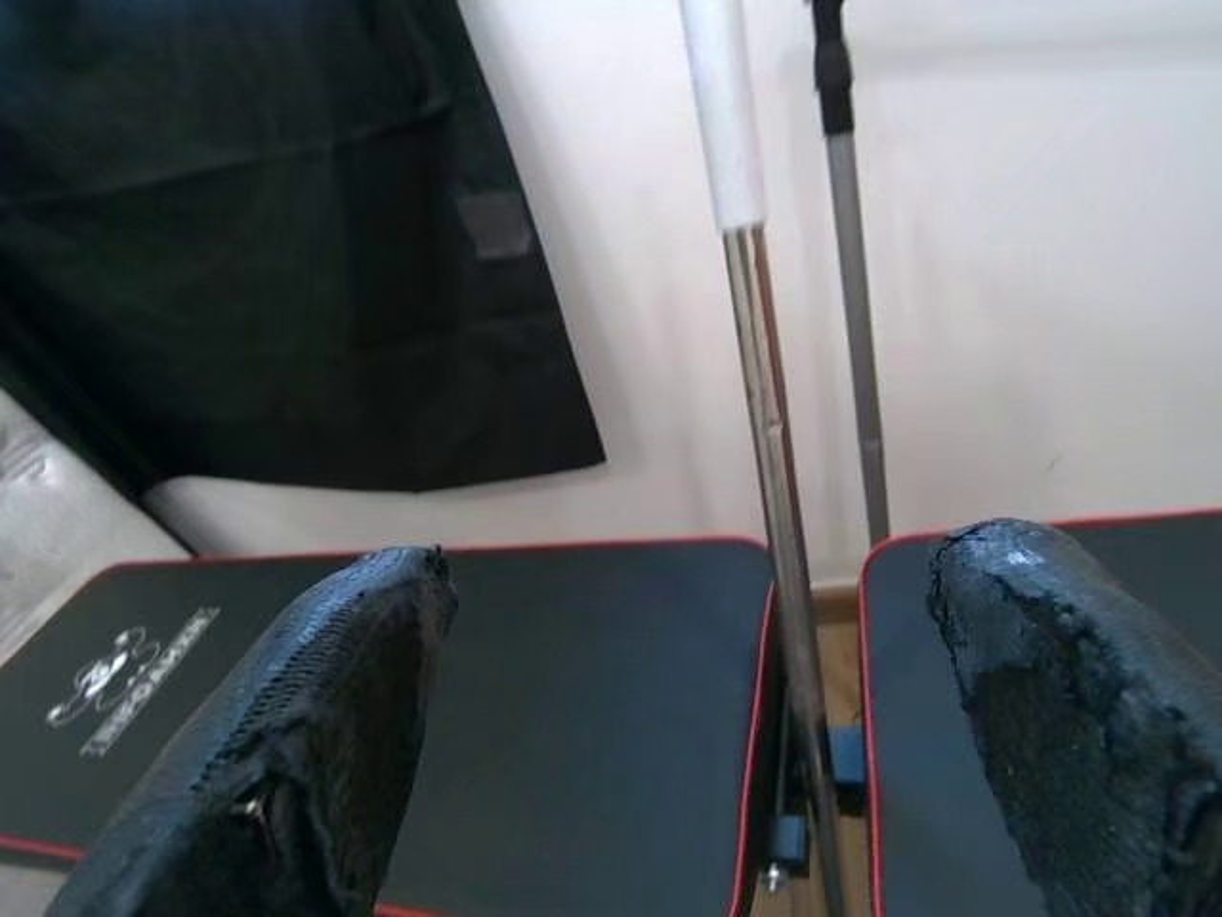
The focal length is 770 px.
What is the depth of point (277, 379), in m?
0.813
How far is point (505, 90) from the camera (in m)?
0.622
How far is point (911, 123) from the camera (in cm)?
60.1
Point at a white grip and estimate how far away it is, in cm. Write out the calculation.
Position in the image: (715, 27)
Edges: (700, 116), (753, 109)
Size in pixels = √((753 − 700)² + (116 − 109)²) = 53 px
Actual size ≈ 2.2 cm
Depth = focal length × actual size ÷ size in pixels = 770 × 2.2 ÷ 53 = 32.0 cm
